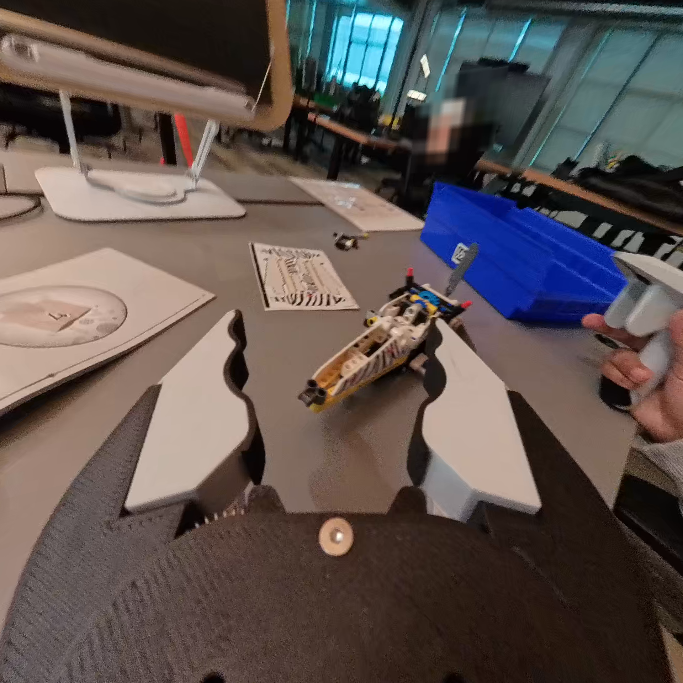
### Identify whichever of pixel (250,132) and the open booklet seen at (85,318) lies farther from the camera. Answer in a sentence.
The farther one is pixel (250,132).

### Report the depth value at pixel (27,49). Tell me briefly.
Estimated at 226 mm.

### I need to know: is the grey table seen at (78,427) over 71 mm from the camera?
yes

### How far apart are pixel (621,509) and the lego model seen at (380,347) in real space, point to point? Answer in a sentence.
They're about 315 mm apart.

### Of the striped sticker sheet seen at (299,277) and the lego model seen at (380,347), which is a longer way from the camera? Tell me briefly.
Probably the striped sticker sheet.

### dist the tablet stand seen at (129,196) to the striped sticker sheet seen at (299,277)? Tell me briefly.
approx 258 mm

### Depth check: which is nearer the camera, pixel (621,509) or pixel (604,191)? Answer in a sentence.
That would be pixel (621,509).

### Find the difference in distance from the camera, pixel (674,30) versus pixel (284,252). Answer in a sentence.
Depth difference is 3482 mm.

